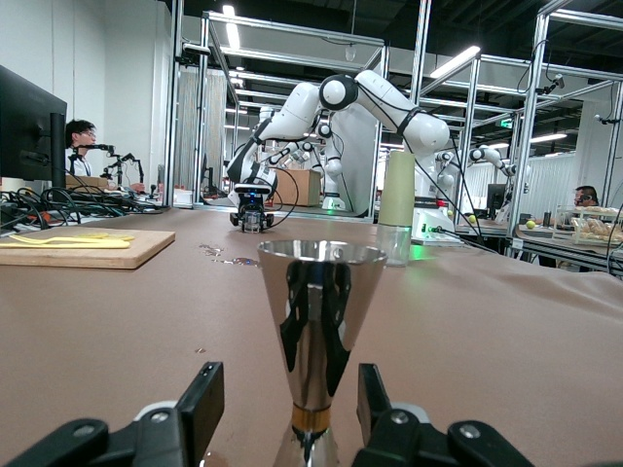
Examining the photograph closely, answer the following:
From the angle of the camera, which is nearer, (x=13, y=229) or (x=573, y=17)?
(x=13, y=229)

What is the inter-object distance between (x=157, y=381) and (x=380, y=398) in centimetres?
18.6

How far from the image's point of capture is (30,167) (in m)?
1.209

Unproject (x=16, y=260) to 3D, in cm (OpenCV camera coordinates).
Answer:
(-42.3, 3.2, 52.9)

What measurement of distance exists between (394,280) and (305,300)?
53.7cm

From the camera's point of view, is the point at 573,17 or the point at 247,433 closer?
the point at 247,433

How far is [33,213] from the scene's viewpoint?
0.917m

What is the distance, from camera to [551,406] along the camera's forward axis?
26.5 centimetres

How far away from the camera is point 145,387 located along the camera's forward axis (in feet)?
0.809

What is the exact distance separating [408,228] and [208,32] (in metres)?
2.199

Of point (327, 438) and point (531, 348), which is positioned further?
point (531, 348)

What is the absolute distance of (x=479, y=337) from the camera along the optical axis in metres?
0.395

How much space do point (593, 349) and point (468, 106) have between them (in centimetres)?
253.9

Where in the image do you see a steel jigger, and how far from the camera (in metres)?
[311, 332], 0.121 metres

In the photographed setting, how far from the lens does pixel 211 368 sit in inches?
6.01

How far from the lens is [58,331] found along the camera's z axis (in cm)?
32.2

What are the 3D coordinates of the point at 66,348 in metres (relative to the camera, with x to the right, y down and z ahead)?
(-0.193, 0.086, 0.290)

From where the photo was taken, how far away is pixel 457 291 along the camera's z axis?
0.600 metres
